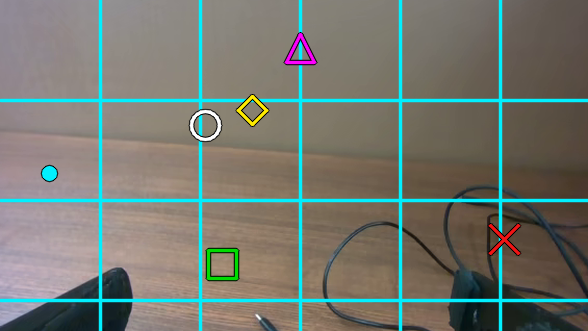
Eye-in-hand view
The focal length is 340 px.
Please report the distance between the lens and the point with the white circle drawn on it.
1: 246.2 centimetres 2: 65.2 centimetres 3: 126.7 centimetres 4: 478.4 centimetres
2: 65.2 centimetres
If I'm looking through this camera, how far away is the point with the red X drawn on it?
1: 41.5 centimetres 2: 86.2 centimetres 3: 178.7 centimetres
1: 41.5 centimetres
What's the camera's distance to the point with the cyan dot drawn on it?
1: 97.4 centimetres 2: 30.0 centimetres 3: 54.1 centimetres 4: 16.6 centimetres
3: 54.1 centimetres
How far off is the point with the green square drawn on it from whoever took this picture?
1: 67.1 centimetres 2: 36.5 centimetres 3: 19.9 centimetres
2: 36.5 centimetres
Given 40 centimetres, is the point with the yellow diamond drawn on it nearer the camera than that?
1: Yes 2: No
2: No
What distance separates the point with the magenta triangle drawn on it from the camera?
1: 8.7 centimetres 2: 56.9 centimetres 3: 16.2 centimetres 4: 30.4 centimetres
2: 56.9 centimetres
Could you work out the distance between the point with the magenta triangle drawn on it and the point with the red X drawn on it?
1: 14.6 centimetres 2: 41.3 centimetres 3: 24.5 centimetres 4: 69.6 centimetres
2: 41.3 centimetres
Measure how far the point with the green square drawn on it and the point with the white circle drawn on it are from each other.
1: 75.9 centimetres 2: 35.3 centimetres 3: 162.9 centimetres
2: 35.3 centimetres
